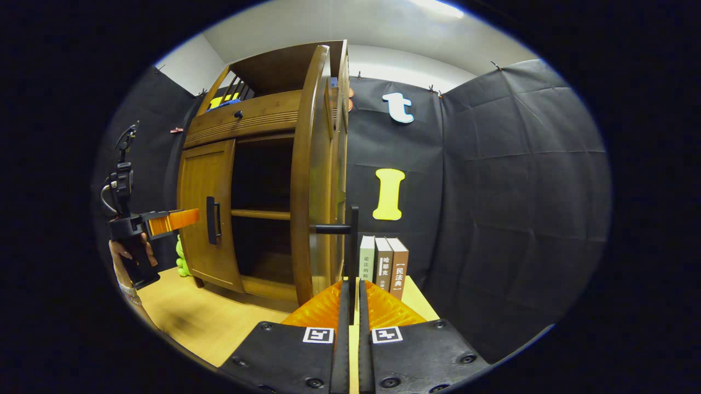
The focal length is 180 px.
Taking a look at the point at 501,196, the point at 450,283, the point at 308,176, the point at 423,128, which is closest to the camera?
the point at 308,176

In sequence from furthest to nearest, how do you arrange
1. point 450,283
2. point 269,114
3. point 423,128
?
point 423,128
point 450,283
point 269,114

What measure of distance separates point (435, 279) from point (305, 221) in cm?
105.1

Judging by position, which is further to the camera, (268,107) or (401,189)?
(401,189)

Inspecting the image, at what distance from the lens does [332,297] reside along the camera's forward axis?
10.3 centimetres

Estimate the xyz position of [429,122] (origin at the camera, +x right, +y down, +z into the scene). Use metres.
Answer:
(0.495, -0.576, 0.945)

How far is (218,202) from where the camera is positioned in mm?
384

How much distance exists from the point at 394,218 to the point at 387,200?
12.2 centimetres

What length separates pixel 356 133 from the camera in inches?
36.11

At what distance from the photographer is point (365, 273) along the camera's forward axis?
476 mm

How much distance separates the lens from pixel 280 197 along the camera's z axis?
748 millimetres

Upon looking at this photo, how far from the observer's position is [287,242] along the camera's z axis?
29.97 inches

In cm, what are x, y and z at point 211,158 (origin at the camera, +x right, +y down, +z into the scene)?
(-41.7, -14.4, 38.0)

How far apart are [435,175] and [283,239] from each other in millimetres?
916

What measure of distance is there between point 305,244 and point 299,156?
101 millimetres

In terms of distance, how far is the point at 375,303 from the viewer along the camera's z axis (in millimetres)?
91

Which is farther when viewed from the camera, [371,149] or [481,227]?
[371,149]

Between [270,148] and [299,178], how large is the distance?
40.6 cm

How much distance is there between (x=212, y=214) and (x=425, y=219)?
1010mm

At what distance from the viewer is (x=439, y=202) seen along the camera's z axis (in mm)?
960

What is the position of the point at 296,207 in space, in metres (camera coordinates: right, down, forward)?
(-0.055, 0.007, 0.164)

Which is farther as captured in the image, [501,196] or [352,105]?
[352,105]

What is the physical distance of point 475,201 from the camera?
0.711 meters
